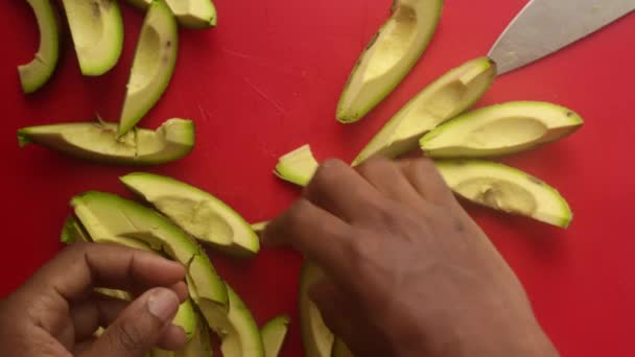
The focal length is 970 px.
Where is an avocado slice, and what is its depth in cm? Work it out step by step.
Pixel: (112, 146)
Opposite edges: (18, 138), (193, 144)
Size in pixels = sqrt((193 - 18)^2 + (144 - 138)^2) = 175 px
Actual size ≈ 9.3 cm
Depth = focal length * actual size / size in pixels = 970 * 9.3 / 175 = 51.5 cm
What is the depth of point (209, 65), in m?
0.526
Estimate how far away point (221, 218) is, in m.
0.508
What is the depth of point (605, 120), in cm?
51.9
